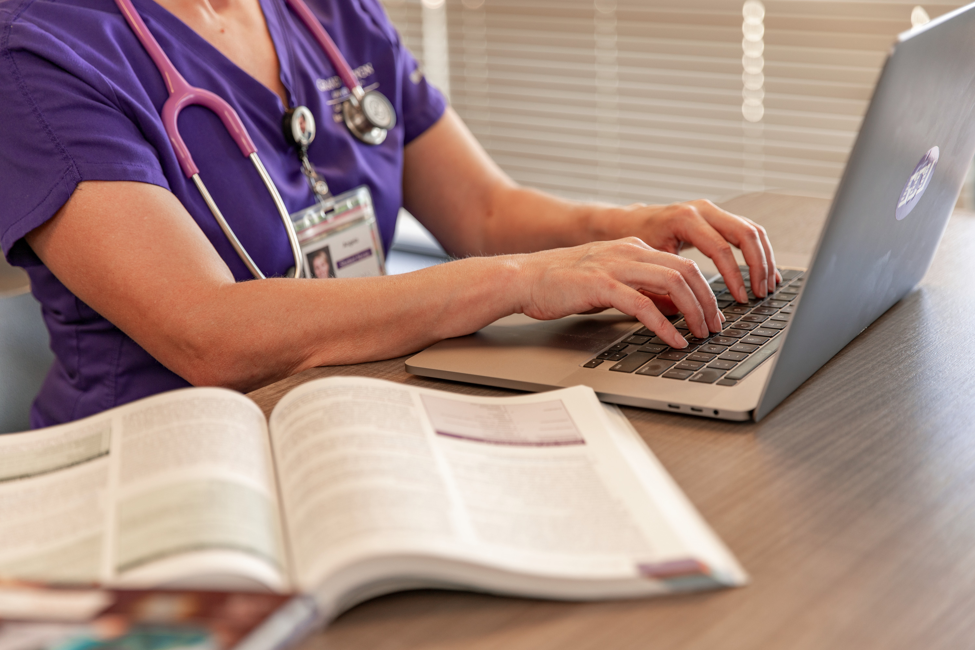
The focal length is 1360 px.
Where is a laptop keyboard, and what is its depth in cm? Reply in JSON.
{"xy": [715, 348], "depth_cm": 82.9}
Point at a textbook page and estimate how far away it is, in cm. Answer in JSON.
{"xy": [461, 482], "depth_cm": 67.2}
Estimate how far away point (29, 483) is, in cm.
69.6
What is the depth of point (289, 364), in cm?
87.2
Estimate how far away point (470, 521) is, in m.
0.641
